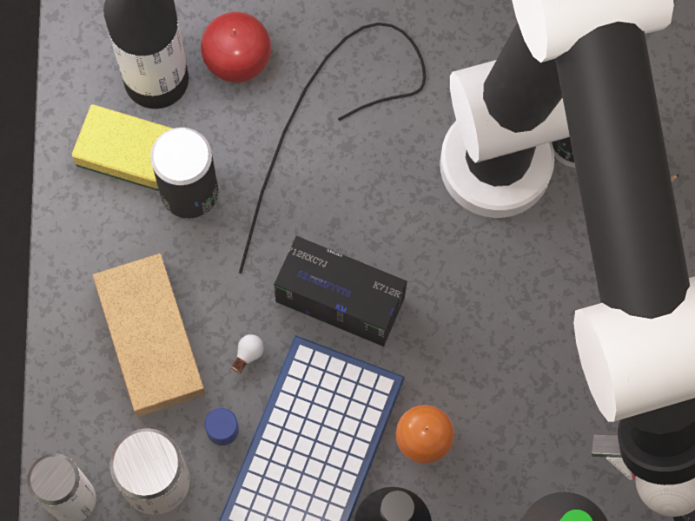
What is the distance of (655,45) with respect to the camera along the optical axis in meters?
2.000

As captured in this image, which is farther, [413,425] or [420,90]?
[420,90]

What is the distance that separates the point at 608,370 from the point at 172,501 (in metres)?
0.608

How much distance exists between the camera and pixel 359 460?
1834 millimetres

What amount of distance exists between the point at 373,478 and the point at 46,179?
1.663 ft

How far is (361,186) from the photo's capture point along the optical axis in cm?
194.5

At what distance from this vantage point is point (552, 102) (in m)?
1.627

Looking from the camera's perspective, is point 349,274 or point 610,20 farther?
point 349,274

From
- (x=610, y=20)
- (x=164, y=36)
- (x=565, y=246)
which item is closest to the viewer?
(x=610, y=20)

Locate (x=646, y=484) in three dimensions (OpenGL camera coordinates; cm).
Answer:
(27.0, -20.2, -152.9)

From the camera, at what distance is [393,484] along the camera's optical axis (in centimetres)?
184.4

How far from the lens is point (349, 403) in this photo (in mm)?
1856

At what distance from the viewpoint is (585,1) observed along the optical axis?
4.350 feet

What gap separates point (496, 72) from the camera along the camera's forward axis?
5.356 ft

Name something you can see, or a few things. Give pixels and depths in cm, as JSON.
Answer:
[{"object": "can", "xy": [61, 488], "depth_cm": 170.4}, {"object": "box", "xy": [340, 291], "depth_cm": 183.3}]

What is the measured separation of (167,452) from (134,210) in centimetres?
32.4

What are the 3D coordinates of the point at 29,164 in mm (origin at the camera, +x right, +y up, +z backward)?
(-487, 147, -2605)

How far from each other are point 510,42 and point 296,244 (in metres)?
0.406
